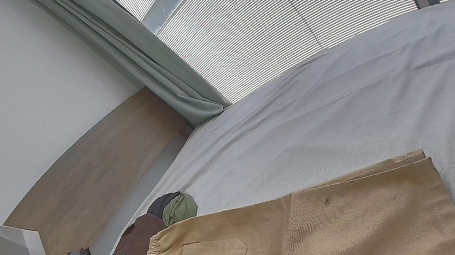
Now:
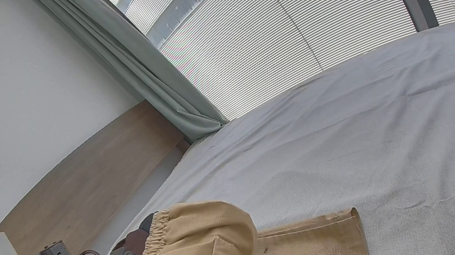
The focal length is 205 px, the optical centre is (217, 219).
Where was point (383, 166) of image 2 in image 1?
[391, 136]
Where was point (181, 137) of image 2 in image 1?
[183, 122]
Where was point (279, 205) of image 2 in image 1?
[290, 179]
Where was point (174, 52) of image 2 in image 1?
[171, 38]
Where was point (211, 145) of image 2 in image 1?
[214, 127]
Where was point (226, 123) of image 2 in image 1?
[228, 105]
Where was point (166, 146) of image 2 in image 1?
[169, 132]
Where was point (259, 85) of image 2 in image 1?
[260, 66]
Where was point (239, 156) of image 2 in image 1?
[244, 136]
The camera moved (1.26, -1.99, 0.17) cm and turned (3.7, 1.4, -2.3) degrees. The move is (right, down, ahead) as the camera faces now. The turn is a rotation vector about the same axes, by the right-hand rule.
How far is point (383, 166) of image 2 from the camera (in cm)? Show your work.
Match in image 1: (391, 136)
Lens distortion: too large to triangulate
Depth by eye ≈ 24.5 cm
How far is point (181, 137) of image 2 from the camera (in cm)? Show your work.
Match in image 1: (183, 122)
Lens distortion: too large to triangulate
Depth by eye ≈ 141.4 cm
